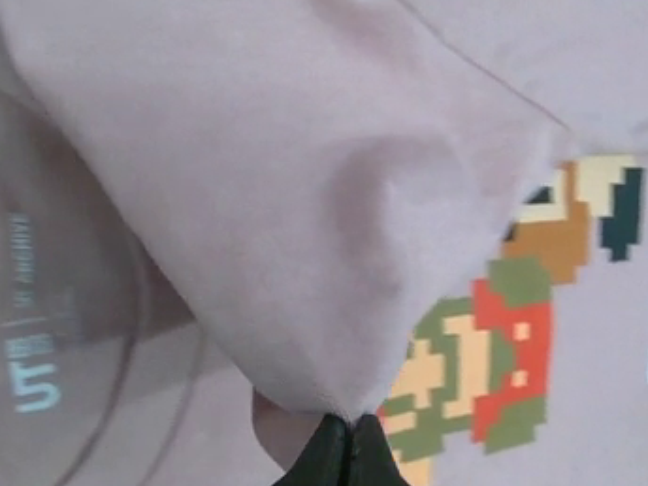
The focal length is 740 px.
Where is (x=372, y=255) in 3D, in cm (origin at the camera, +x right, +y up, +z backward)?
(1.3, -0.4, -19.8)

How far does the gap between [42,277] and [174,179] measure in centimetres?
4.7

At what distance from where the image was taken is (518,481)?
1.007ft

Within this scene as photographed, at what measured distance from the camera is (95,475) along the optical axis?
0.22 meters

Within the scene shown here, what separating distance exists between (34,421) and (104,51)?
0.336 feet

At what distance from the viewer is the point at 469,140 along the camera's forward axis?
10.44 inches

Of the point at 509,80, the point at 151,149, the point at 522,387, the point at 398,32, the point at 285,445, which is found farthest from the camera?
the point at 522,387

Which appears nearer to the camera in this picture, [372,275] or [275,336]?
[275,336]

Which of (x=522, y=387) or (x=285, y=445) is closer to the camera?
(x=285, y=445)

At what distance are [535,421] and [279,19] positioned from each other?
19.4 centimetres

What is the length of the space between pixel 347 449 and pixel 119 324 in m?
0.12

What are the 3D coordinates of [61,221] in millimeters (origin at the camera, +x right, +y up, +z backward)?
(-71, 5, -207)

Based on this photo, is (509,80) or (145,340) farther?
(509,80)

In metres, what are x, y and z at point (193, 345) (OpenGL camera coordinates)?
(-0.040, -0.032, -0.230)

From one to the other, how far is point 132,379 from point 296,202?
7.3 cm

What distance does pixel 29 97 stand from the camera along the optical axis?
0.670 feet

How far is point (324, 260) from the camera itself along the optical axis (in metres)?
0.19

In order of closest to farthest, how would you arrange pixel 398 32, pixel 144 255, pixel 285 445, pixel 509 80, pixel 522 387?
1. pixel 285 445
2. pixel 144 255
3. pixel 398 32
4. pixel 509 80
5. pixel 522 387

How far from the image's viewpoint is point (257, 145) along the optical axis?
0.685ft

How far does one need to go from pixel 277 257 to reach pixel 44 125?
73 millimetres

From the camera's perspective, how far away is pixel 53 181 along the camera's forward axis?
0.21 meters

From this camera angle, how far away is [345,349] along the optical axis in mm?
174

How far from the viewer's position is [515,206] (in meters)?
0.28
